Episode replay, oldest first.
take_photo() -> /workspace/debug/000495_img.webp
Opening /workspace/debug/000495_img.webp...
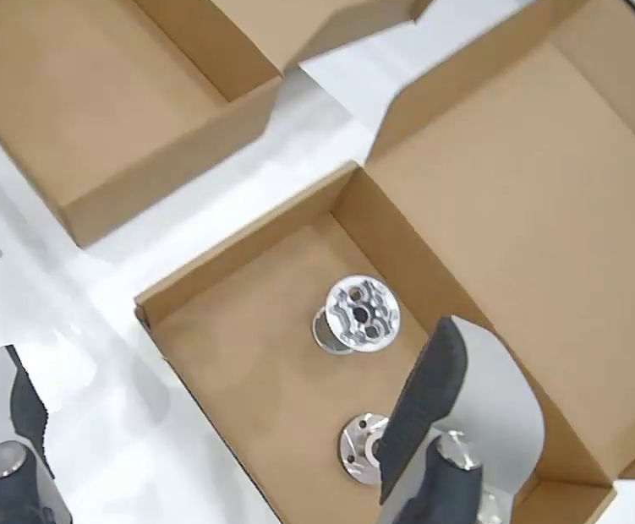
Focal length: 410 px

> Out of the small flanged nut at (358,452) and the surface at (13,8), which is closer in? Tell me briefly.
That would be the small flanged nut at (358,452).
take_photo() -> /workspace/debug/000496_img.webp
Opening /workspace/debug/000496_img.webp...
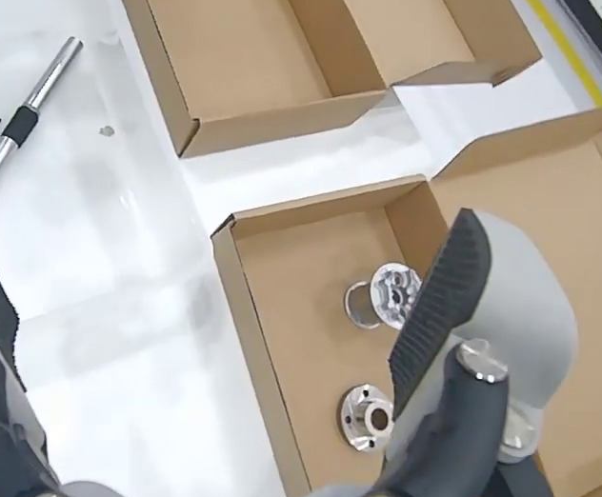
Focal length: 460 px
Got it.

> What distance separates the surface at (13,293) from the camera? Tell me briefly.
About 32.0 cm from the camera.
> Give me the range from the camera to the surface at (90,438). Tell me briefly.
The surface at (90,438) sits about 31.5 cm away.
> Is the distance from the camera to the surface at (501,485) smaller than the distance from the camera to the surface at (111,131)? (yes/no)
Yes.
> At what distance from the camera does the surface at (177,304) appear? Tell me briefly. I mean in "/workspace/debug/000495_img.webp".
Somewhere near 30.4 cm.
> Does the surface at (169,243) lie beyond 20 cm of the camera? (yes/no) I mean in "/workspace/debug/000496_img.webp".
Yes.
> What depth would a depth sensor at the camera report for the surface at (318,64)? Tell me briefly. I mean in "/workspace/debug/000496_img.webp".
Its depth is about 50.4 cm.
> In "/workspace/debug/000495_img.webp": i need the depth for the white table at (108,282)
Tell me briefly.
That's 30.9 cm.
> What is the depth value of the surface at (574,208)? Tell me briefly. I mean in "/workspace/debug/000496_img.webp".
I'd say 51.8 cm.
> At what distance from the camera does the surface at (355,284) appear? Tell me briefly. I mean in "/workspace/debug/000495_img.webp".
The camera is 32.2 cm from the surface at (355,284).
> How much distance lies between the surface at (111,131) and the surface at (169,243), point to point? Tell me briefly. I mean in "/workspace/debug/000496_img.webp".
Roughly 11.5 cm.
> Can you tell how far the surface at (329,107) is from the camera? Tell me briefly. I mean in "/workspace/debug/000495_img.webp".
45.2 cm.
